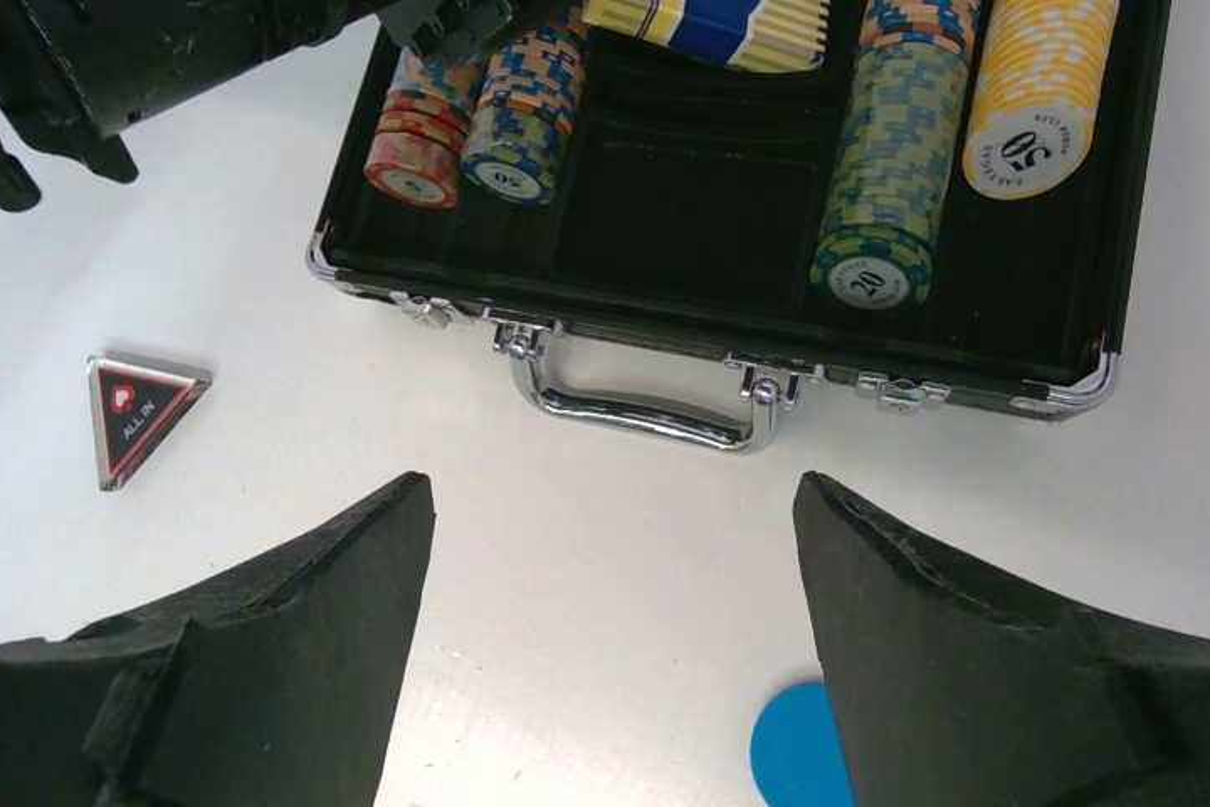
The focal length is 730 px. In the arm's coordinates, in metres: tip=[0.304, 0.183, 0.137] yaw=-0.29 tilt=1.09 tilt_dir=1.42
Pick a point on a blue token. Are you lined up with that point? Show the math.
Blue token: pixel (797, 755)
Spot straight below the gripper: (707, 508)
Error right in the image ≈ 0.031 m
Error up in the image ≈ -0.086 m
Image right, in the arm's axes = (cos(yaw), sin(yaw)) = (cos(-0.29), sin(-0.29)) = (0.958, -0.286)
Image up, in the arm's axes = (-sin(yaw), cos(yaw)) = (0.286, 0.958)
Move = error right * image right + error up * image up = 0.031 * (0.958, -0.286) + (-0.086) * (0.286, 0.958) = (0.005, -0.091) m
New position = tip + move = (0.304, 0.183) + (0.005, -0.091) = (0.309, 0.092) m
Length of the move = sqrt(0.005^2 + (-0.091)^2) = 0.091 m
Lined up (within 0.02 m)? 0.091 >= 0.02, so no
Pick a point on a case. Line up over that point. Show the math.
Case: pixel (659, 261)
Spot straight below the gripper: (707, 508)
Error right in the image ≈ -0.015 m
Error up in the image ≈ 0.097 m
Image right, in the arm's axes = (cos(yaw), sin(yaw)) = (cos(-0.29), sin(-0.29)) = (0.958, -0.286)
Image up, in the arm's axes = (-sin(yaw), cos(yaw)) = (0.286, 0.958)
Move = error right * image right + error up * image up = -0.015 * (0.958, -0.286) + 0.097 * (0.286, 0.958) = (0.013, 0.097) m
New position = tip + move = (0.304, 0.183) + (0.013, 0.097) = (0.317, 0.280) m
Length of the move = sqrt(0.013^2 + 0.097^2) = 0.098 m
Already lined up (within 0.02 m)? 0.098 >= 0.02, so no
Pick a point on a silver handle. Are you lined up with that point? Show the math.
Silver handle: pixel (678, 421)
Spot straight below the gripper: (707, 508)
Error right in the image ≈ -0.009 m
Error up in the image ≈ 0.033 m
Image right, in the arm's axes = (cos(yaw), sin(yaw)) = (cos(-0.29), sin(-0.29)) = (0.958, -0.286)
Image up, in the arm's axes = (-sin(yaw), cos(yaw)) = (0.286, 0.958)
Move = error right * image right + error up * image up = -0.009 * (0.958, -0.286) + 0.033 * (0.286, 0.958) = (0.001, 0.034) m
New position = tip + move = (0.304, 0.183) + (0.001, 0.034) = (0.305, 0.217) m
Length of the move = sqrt(0.001^2 + 0.034^2) = 0.034 m
Lined up (within 0.02 m)? 0.034 >= 0.02, so no
